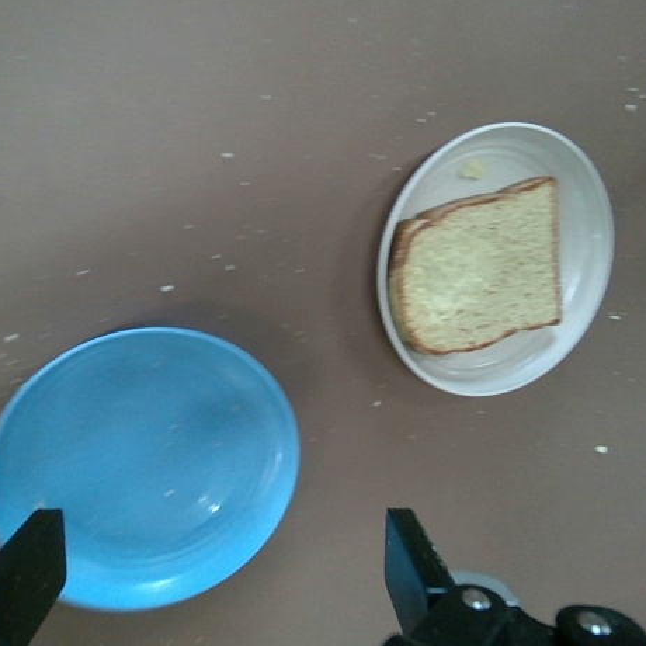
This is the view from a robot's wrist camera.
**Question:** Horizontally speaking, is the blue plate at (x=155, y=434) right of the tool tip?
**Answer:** No

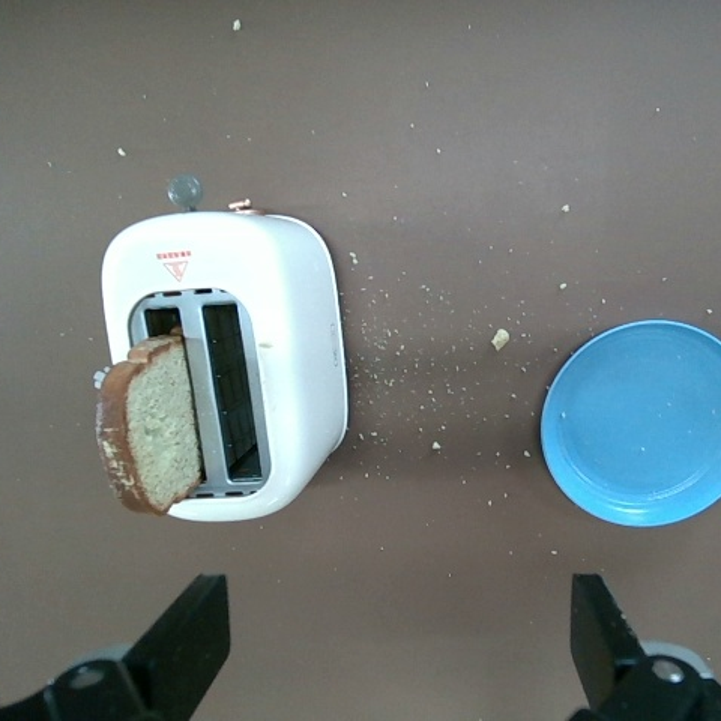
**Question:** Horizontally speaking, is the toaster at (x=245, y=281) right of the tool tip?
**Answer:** No

